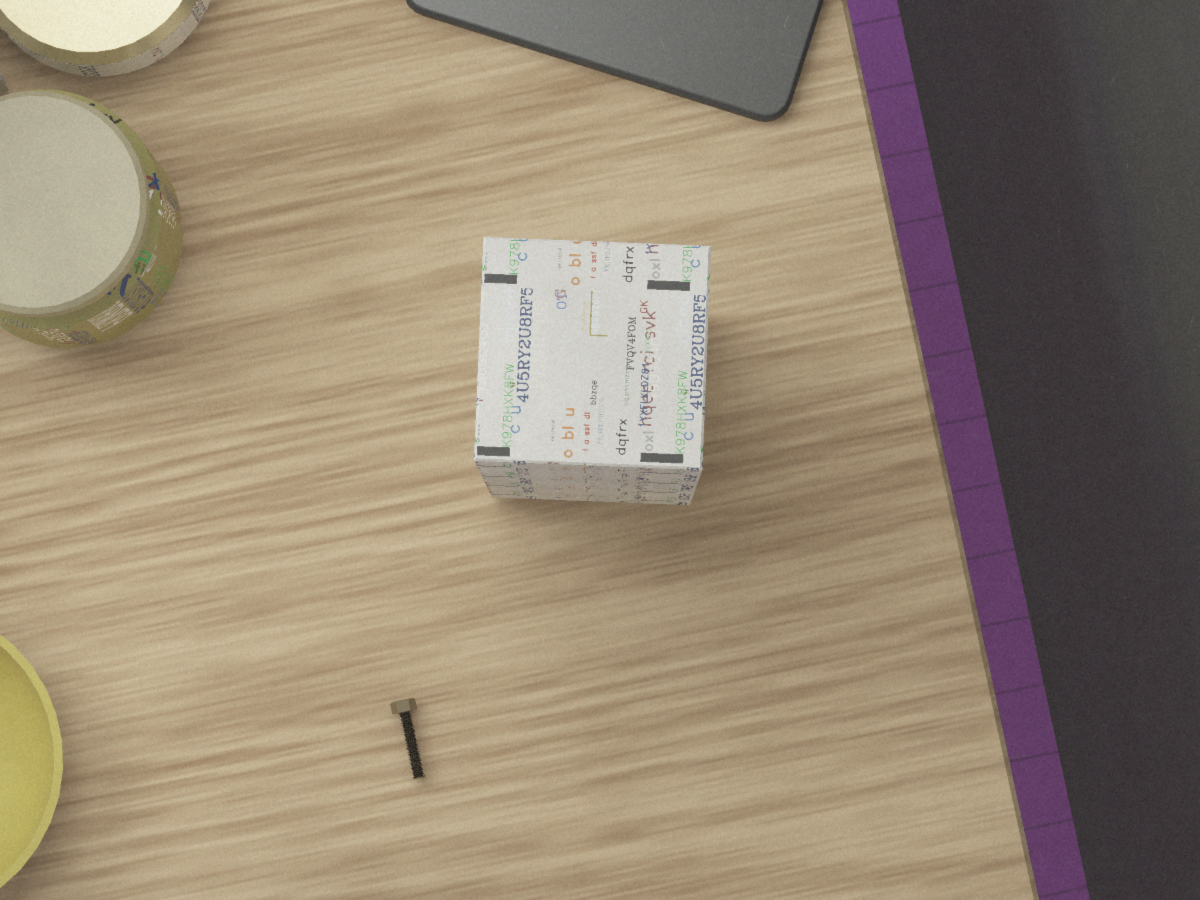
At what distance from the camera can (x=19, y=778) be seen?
4.981 feet

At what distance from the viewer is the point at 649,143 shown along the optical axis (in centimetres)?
154.1

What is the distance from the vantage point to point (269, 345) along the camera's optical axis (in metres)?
1.54

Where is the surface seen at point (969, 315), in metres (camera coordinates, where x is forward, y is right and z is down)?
(2.139, 0.182, -0.066)

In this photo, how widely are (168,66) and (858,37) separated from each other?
693 millimetres

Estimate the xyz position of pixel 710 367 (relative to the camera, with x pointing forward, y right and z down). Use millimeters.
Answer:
(1535, 39, -29)

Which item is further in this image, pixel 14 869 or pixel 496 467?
pixel 14 869

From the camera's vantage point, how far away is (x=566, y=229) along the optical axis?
1539 mm

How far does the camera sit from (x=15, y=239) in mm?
1439

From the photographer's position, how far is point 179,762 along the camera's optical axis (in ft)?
5.01

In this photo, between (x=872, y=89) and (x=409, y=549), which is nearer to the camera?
(x=409, y=549)

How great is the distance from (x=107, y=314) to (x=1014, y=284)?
1.872ft

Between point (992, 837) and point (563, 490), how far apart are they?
20.1 centimetres

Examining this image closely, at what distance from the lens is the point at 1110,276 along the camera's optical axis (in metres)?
1.61

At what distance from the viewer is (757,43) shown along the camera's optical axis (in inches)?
60.41

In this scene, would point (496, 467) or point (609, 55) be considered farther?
point (609, 55)

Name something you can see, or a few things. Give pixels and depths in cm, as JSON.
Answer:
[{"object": "box", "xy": [592, 370], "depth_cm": 132.9}]

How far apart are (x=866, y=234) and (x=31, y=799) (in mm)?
353
